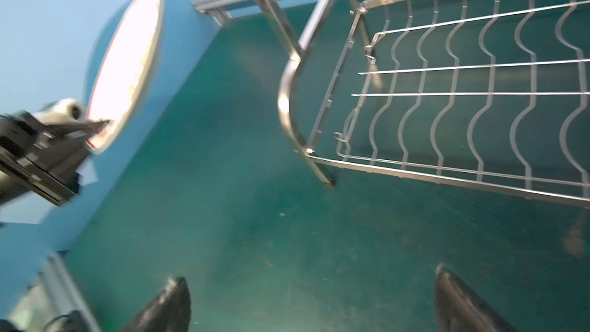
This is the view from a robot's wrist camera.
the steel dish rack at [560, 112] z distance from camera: 26.7 centimetres
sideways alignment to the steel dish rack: right: 27.2 centimetres
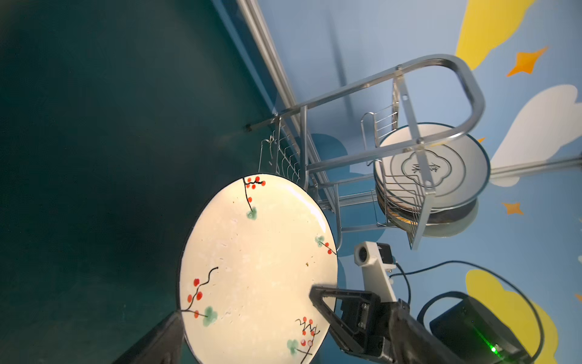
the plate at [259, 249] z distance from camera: 20.9 centimetres
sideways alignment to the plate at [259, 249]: left: 2.7 centimetres
